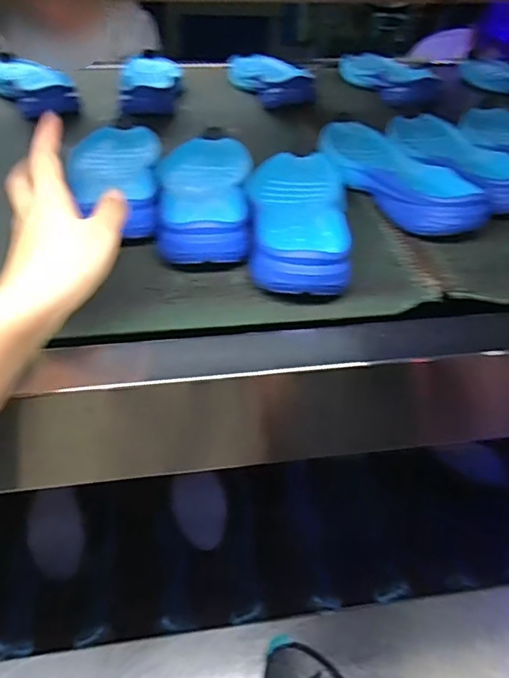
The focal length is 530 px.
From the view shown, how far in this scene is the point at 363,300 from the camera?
410 mm

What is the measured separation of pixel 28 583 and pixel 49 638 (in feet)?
0.25

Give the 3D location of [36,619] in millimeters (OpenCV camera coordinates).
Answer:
(-282, 363, 689)

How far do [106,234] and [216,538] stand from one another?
546 mm

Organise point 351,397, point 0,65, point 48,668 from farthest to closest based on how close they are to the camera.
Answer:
point 0,65
point 351,397
point 48,668

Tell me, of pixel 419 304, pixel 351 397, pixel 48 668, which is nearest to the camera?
pixel 419 304

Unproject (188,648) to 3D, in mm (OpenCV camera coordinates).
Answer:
(-74, 348, 597)

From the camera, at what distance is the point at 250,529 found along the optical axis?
2.464 ft

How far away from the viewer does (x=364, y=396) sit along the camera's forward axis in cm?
71.2

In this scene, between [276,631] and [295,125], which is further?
[295,125]

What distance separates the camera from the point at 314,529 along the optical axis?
75.0 cm

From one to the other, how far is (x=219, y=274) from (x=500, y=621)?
1.795ft

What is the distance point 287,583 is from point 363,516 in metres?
0.14

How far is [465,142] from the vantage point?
0.61 metres

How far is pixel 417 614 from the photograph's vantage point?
649mm

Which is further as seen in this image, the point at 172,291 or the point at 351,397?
the point at 351,397

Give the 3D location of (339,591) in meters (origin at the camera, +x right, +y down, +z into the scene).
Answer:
(0.117, 0.348, 0.731)

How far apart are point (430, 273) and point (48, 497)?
58.2 centimetres

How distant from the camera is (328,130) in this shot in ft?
2.01

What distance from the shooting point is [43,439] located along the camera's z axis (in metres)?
0.77

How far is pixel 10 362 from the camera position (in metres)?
0.28

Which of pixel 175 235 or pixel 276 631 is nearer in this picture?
pixel 175 235

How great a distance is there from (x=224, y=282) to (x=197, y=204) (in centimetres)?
10.6
